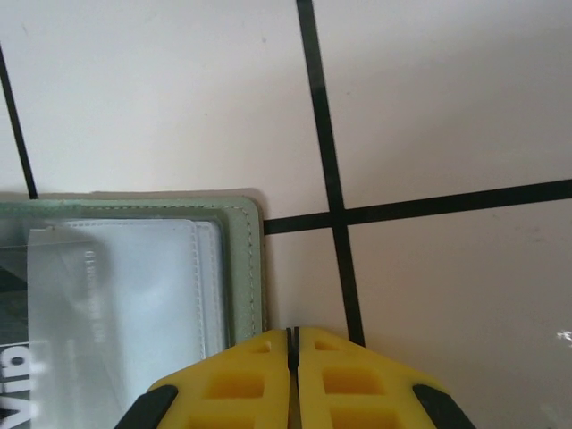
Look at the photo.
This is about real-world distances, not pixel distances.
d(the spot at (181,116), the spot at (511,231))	8.5 centimetres
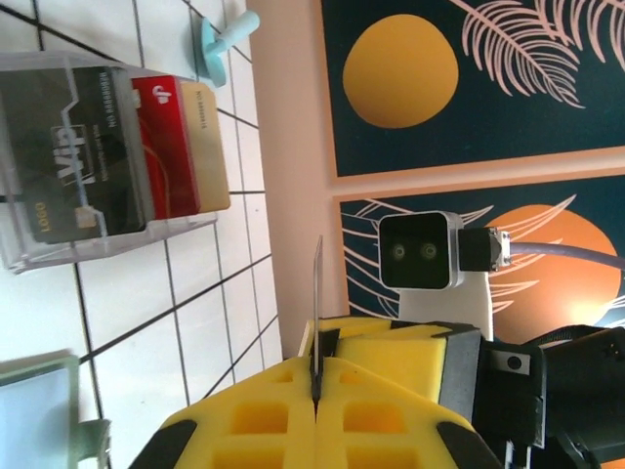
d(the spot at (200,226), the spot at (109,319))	14.4 centimetres
